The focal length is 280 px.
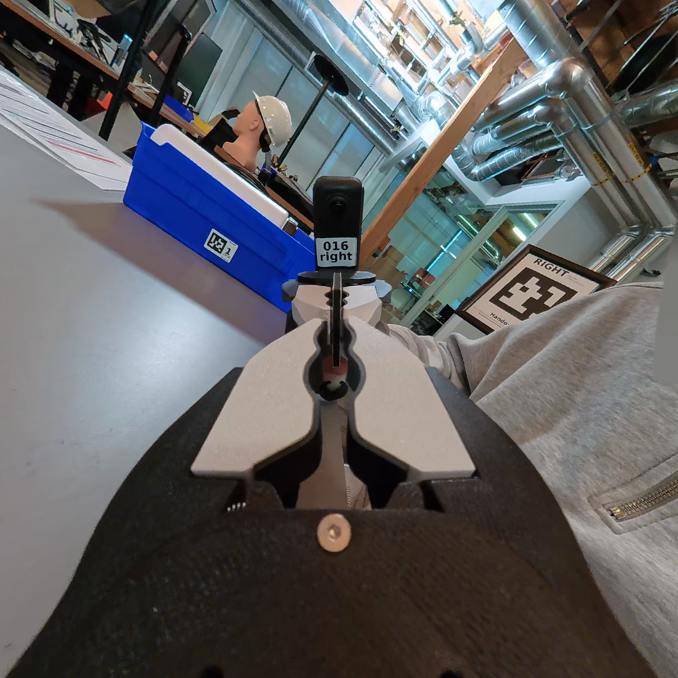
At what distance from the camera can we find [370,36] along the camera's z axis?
3.537 metres

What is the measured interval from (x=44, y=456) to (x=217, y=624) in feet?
0.457

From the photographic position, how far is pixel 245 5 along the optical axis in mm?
4870

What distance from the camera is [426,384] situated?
0.287 feet

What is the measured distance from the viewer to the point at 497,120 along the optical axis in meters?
2.571

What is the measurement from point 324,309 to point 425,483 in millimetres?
122

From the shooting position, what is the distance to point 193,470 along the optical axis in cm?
6.4

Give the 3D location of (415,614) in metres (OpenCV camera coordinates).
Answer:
(0.011, 0.040, 0.041)

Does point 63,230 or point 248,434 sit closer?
point 248,434

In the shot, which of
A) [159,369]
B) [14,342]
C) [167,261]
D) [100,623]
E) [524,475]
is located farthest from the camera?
[167,261]

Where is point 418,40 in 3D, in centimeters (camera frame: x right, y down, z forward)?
(105.4, -393.5, 374.9)

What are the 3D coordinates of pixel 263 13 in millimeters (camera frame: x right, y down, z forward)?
(-1293, -5554, 4856)

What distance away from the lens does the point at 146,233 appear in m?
0.356

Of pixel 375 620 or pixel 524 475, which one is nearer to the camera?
pixel 375 620

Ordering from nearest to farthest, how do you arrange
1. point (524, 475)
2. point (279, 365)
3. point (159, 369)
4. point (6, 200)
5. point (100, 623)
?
point (100, 623) < point (524, 475) < point (279, 365) < point (159, 369) < point (6, 200)

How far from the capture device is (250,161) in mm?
1587

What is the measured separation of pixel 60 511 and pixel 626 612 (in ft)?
0.933

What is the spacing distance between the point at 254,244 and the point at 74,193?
199 mm

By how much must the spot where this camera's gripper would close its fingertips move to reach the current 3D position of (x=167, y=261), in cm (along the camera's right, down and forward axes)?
(-20.1, -8.2, 19.1)

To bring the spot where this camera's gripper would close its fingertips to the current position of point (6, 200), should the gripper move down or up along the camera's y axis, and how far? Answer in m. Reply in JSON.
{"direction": "up", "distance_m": 0.107}

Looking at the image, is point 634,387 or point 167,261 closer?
point 634,387

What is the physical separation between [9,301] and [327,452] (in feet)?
0.778

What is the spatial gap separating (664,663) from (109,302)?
0.395m

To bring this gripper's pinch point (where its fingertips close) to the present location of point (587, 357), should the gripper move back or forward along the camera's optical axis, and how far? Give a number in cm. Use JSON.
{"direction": "forward", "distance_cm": 12.5}

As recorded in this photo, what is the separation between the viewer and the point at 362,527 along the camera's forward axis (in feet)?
0.166

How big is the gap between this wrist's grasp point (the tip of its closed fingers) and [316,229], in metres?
0.154

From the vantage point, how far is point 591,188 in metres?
2.605
